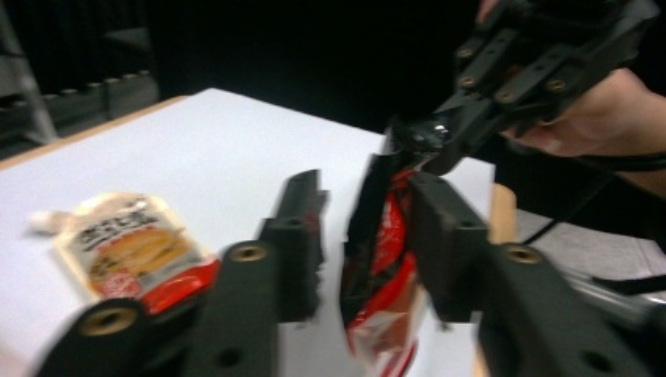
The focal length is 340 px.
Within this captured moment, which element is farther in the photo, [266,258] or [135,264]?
[135,264]

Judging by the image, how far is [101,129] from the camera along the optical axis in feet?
1.610

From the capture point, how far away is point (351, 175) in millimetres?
434

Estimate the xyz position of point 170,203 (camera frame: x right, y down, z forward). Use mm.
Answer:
(-169, 15, 353)

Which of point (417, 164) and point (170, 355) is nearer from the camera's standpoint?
point (170, 355)

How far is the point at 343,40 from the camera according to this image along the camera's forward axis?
113.5 centimetres

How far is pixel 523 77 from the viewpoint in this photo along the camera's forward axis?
163mm

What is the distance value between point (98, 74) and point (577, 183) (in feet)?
8.586

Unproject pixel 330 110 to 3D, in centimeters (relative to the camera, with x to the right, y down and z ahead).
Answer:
(-1.0, -29.7, 129.5)

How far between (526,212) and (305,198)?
4.659 ft

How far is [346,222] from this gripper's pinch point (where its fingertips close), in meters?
0.246

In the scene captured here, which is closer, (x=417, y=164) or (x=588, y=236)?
(x=417, y=164)

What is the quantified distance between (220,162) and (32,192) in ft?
0.619

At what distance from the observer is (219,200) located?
1.198 ft

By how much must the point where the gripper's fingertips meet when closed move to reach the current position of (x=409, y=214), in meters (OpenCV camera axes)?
(0.014, 0.001, -0.005)

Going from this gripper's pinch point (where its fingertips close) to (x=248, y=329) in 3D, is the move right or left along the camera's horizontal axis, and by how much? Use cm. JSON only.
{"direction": "left", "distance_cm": 2.3}

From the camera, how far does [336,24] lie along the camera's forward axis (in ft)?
3.682

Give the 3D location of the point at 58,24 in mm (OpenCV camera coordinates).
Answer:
(-1511, -909, 1866)

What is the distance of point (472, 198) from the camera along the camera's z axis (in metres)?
0.419

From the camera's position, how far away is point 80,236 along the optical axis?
0.290 meters

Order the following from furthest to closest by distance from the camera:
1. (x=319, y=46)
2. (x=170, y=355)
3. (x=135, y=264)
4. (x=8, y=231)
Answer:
(x=319, y=46)
(x=8, y=231)
(x=135, y=264)
(x=170, y=355)

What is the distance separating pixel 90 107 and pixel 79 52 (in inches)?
14.43

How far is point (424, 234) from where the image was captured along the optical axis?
0.086m

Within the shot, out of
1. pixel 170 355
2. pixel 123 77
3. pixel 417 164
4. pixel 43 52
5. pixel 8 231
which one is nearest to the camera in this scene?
pixel 170 355

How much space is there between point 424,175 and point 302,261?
0.053 metres

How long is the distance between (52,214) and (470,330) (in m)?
0.364

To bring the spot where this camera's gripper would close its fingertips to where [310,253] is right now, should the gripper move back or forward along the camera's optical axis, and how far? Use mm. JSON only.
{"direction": "back", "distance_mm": 31}
